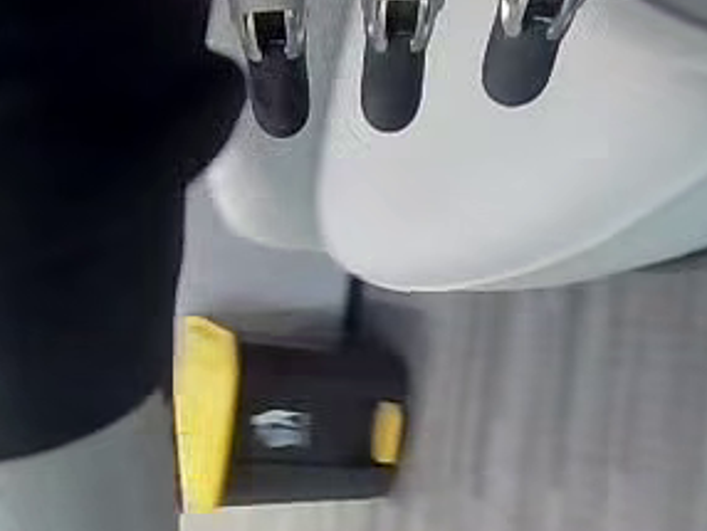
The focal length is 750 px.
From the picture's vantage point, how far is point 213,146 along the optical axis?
6.3 cm

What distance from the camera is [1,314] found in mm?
55

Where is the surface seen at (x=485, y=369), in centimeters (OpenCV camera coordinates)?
(22.2, 17.5, 129.5)

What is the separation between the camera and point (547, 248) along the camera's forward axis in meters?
0.65

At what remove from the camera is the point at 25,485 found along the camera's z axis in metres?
0.06

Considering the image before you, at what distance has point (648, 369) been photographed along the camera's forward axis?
0.98 metres

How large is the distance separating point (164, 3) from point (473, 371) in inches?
51.46

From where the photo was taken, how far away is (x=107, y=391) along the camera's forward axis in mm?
63

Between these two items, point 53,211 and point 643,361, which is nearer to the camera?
point 53,211

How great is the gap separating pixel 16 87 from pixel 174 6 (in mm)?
13

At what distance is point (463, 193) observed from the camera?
678 millimetres

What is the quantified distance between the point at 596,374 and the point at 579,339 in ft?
0.20

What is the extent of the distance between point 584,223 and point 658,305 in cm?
44.2

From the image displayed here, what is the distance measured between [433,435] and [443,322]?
0.708 feet

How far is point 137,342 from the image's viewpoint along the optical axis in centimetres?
6.3

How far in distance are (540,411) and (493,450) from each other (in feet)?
0.43

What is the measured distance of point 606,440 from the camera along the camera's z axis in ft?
3.36

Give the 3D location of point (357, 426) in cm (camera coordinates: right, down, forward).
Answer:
(0.6, 32.4, 151.9)

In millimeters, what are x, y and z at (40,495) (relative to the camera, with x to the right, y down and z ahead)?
(-28, 21, 64)
